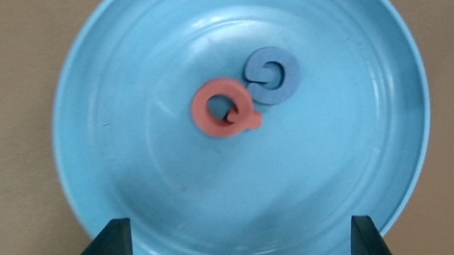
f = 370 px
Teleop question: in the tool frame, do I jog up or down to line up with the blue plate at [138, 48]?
In the end effector's frame, pointing straight at the blue plate at [138, 48] requires the gripper to move up.
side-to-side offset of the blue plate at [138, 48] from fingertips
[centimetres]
Measured left/right from the fingertips, the blue plate at [138, 48] sits 5.6 cm left.
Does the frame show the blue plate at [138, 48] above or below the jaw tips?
In the frame, the blue plate at [138, 48] is above the jaw tips.
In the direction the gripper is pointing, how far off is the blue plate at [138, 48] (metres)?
The along-axis distance from the fingertips to the blue plate at [138, 48] works out to 0.043 m.
